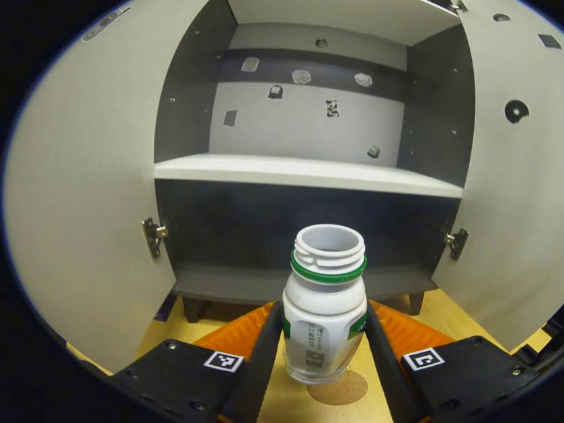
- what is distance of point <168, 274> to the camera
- 10.6 in
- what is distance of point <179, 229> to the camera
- 13.2 in
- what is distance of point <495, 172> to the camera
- 6.9 in
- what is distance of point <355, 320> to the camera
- 3.9 in
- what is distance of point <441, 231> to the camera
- 11.6 in
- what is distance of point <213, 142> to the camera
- 19.0 in
